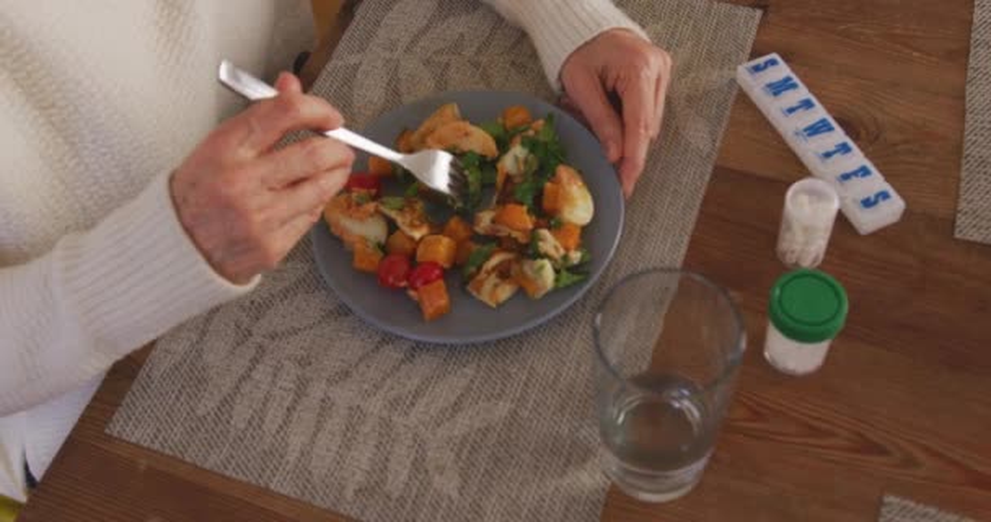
**Question:** Tell me how wide the gray plate is.
1) 44 mm 2) 195 mm 3) 411 mm 4) 93 mm
**Answer:** 2) 195 mm

**Question:** Would the pill bottle with green lid near <804, 320> make it through a 20 mm-wide passage?
1) Yes 2) No
**Answer:** 2) No

**Question:** length the pill bottle with green lid near <804, 320> please
1) 37 mm 2) 110 mm 3) 64 mm
**Answer:** 3) 64 mm

**Question:** Can the hand, opened 200 mm, get around the clear drinking glass?
1) No 2) Yes
**Answer:** 2) Yes

**Question:** What's the end-to-end length of the clear drinking glass?
1) 222 mm 2) 93 mm 3) 144 mm 4) 343 mm
**Answer:** 3) 144 mm

